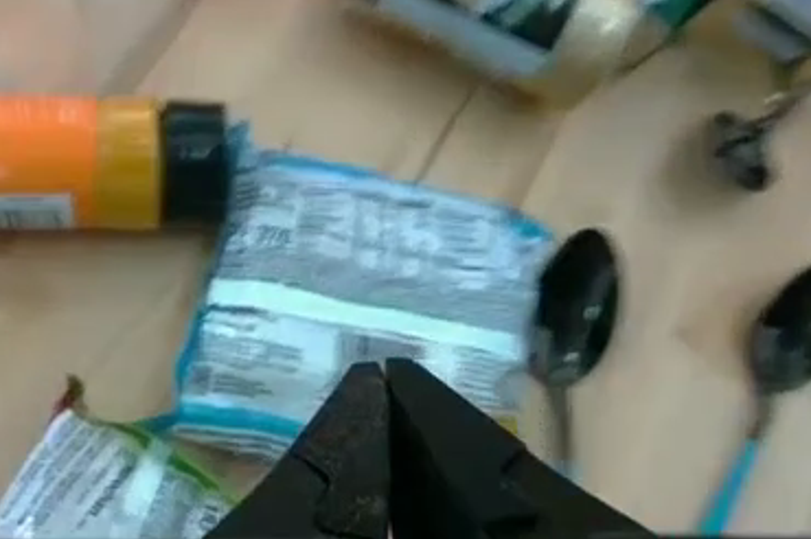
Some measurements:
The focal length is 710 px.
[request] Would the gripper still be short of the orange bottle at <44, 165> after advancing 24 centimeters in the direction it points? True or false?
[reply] false
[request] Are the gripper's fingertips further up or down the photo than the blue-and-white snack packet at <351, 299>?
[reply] The gripper's fingertips are further down in the photo.
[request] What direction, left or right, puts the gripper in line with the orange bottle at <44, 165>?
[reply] It's left for the orange bottle at <44, 165>.
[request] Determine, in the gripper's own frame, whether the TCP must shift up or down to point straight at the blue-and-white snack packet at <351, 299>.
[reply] Shift down.
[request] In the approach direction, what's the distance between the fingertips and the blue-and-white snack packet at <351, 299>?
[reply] 136 millimeters forward.
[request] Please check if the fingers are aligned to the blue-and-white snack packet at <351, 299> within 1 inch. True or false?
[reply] false
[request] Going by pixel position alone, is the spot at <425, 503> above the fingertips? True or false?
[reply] False.
